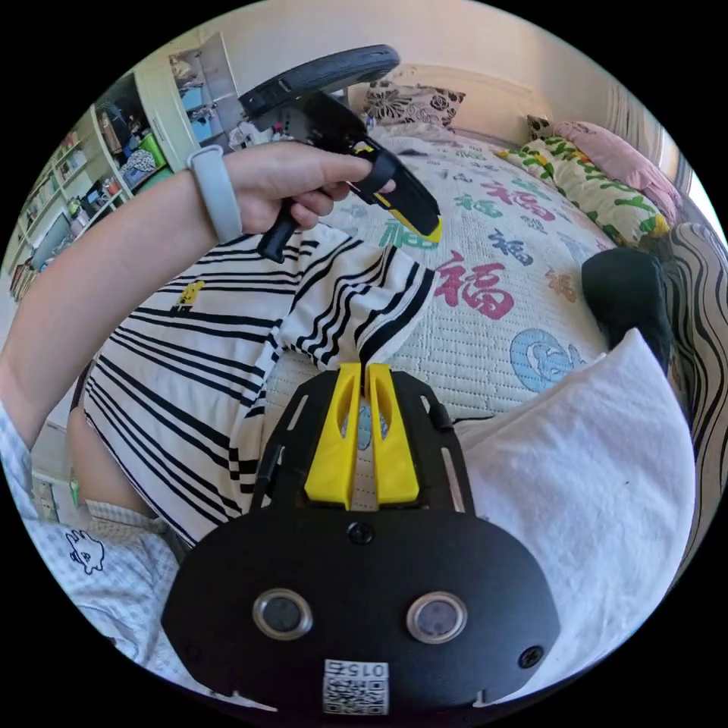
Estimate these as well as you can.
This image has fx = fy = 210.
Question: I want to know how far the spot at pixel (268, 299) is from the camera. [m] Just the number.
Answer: 0.273

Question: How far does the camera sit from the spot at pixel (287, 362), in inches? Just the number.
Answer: 9.1

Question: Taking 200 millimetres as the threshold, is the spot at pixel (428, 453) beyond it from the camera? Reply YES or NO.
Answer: NO.

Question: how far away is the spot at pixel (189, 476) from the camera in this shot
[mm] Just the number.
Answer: 181

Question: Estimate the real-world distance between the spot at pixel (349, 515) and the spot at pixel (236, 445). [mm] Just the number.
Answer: 208

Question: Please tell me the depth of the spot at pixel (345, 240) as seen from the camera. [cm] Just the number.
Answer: 29.7

